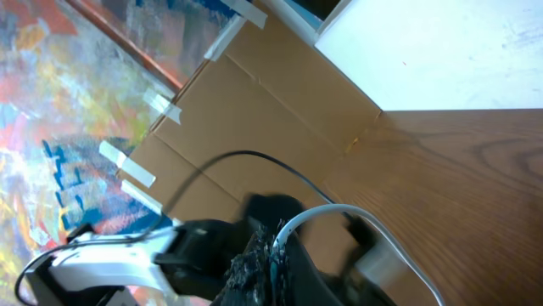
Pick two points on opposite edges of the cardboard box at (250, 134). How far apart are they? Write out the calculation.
Real size ≈ 78.9 cm
Edge pixels: (179, 218), (320, 55)
Apparent size = sqrt((320 - 179)^2 + (218 - 55)^2) = 216 px
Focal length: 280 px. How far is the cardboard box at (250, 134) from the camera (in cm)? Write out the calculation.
Distance from the camera = focal length * real size / apparent size = 280 * 78.9 / 216 = 102.3 cm
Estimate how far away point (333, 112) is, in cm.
100.5
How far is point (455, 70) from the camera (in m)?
0.54
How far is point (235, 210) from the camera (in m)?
1.04
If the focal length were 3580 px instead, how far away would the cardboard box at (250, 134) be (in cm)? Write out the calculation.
Distance from the camera = focal length * real size / apparent size = 3580 * 78.9 / 216 = 1307.7 cm
